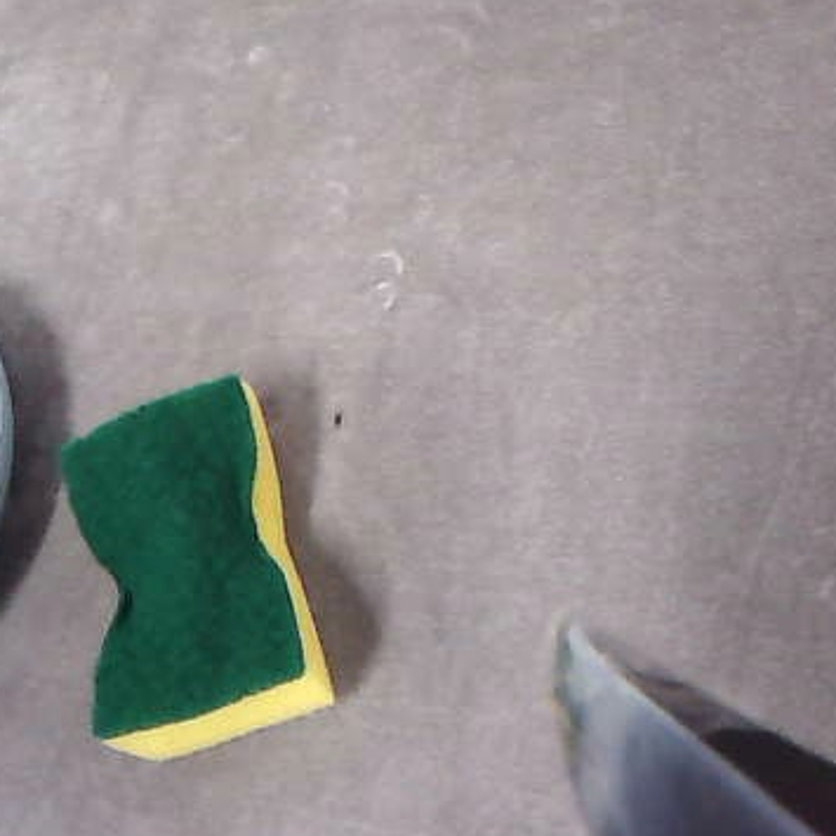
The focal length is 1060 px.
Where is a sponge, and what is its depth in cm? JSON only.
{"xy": [210, 660], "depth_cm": 29.0}
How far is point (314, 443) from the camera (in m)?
0.344
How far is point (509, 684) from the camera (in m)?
0.289
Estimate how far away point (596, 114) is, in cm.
34.3
